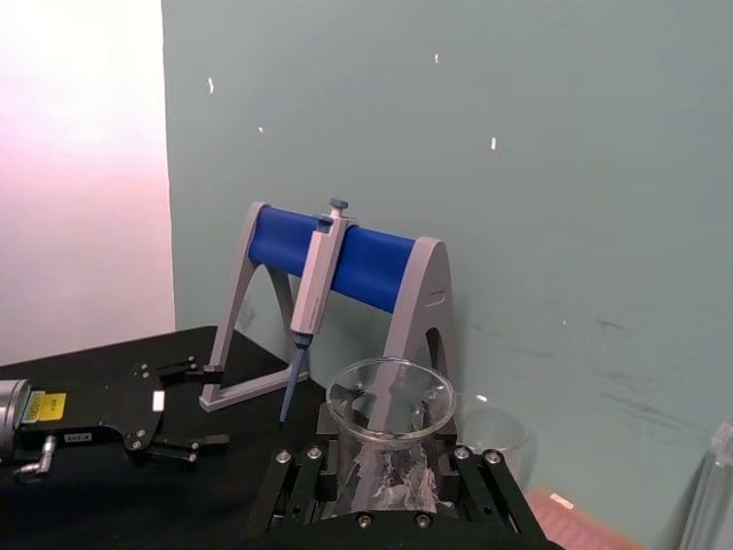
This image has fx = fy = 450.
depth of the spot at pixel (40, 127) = 0.863 m
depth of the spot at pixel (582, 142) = 0.366 m
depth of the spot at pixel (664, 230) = 0.331 m
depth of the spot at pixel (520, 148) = 0.406 m
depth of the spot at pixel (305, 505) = 0.117 m
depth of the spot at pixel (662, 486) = 0.352 m
